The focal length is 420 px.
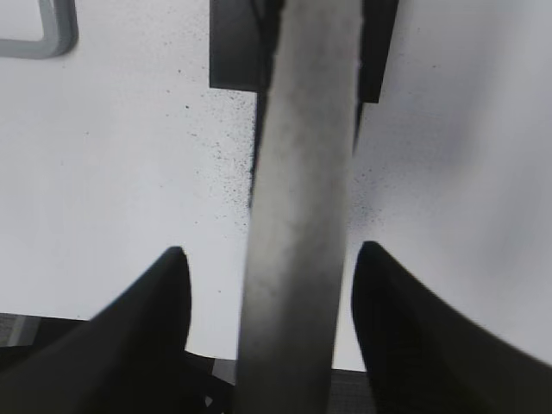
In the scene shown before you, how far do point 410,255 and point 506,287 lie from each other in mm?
64

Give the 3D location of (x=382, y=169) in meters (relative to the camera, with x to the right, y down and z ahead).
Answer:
(0.054, -0.011, 0.218)

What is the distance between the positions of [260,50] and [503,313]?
8.49 inches

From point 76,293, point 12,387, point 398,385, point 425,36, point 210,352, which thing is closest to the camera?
point 12,387

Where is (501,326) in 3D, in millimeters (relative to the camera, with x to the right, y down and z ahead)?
(141, 85, 270)

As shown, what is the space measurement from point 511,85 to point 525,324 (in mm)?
159

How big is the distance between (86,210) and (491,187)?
0.218m

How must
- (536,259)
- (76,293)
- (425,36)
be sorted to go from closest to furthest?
(425,36) < (536,259) < (76,293)

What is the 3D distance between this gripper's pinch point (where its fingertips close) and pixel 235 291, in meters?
0.148

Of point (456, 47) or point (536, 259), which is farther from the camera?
point (536, 259)

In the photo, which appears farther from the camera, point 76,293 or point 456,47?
point 76,293

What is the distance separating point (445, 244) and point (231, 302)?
133mm

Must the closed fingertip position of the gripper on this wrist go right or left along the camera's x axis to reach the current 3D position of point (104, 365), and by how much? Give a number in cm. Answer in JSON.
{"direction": "left", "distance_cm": 2.6}

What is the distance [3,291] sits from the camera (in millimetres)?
267

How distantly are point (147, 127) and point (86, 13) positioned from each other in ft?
0.181

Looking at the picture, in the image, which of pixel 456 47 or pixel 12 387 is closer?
pixel 12 387

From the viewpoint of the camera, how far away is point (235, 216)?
235 mm

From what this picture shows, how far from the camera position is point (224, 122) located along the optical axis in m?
0.209

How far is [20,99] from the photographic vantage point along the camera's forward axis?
0.676 ft

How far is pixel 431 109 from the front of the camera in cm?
20.2

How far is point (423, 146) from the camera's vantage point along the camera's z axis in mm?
211

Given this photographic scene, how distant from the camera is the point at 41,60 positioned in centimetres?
19.6

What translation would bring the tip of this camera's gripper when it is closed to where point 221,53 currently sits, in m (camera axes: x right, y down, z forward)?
(-0.024, -0.087, 0.068)

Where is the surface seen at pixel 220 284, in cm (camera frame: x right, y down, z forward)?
(-3.5, 5.7, 26.0)

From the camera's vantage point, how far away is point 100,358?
2.71 inches

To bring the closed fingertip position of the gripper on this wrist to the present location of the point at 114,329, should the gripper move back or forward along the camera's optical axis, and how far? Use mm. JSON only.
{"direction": "back", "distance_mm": 43}

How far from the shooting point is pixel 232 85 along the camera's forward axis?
7.74 inches
